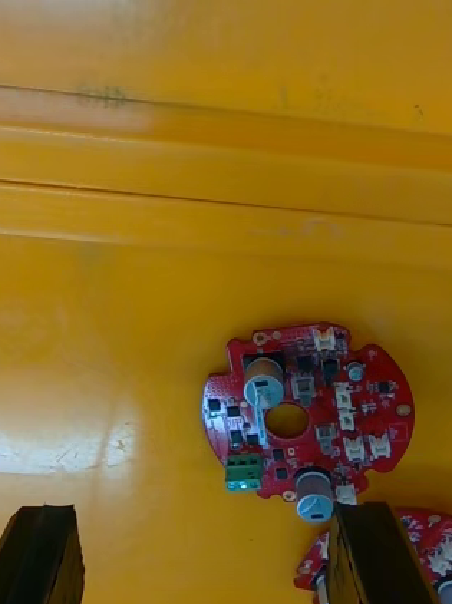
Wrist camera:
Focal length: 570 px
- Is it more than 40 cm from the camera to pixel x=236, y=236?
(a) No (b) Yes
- a
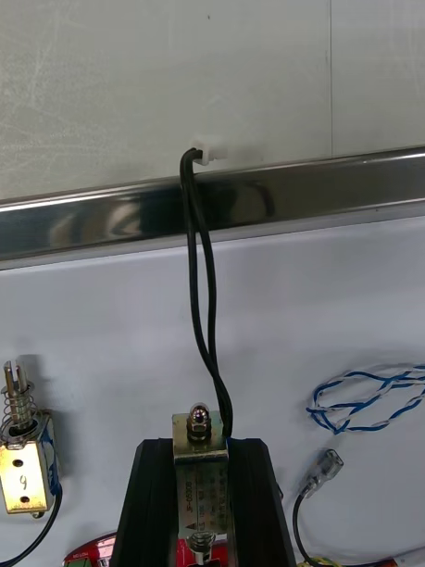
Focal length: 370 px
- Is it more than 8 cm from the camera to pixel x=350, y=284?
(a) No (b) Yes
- b
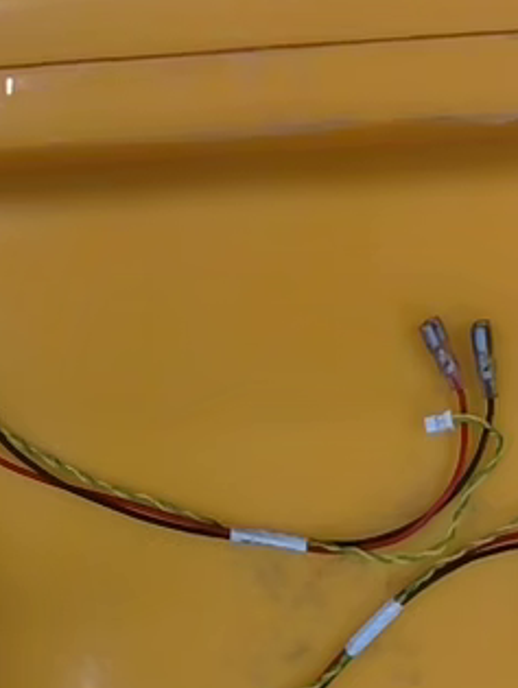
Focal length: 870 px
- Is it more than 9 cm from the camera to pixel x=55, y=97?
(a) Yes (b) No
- a
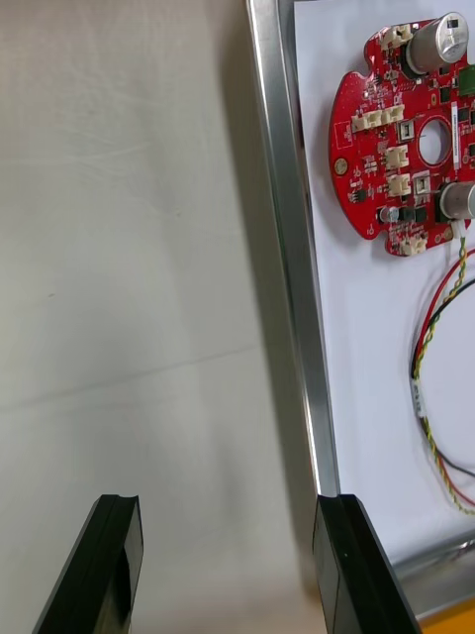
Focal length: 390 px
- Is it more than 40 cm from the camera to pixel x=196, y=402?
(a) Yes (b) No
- b
